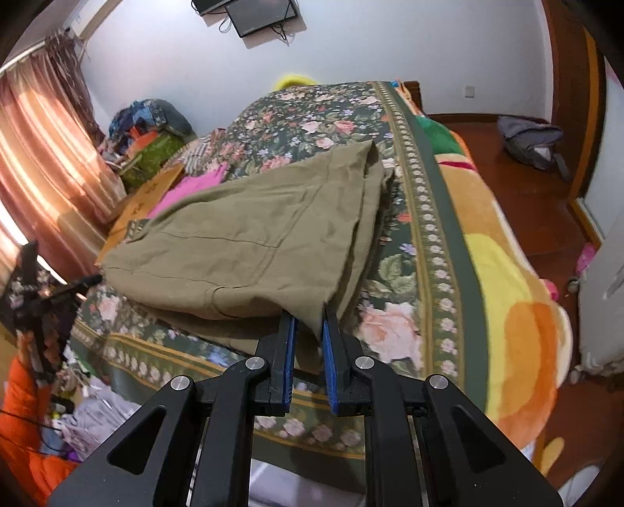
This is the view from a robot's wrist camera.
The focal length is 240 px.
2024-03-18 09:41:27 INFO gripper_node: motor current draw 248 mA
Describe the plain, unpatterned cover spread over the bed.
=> The cover on the bed isn't plain; it has a floral pattern with decorative borders.
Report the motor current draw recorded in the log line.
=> 248 mA
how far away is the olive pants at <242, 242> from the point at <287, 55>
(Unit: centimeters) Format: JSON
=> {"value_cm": 163.6}
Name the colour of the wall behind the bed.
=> White
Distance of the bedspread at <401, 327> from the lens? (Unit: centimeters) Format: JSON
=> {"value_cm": 17.6}
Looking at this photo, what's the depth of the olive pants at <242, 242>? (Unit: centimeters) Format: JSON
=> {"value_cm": 19.9}
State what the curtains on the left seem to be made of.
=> Fabric
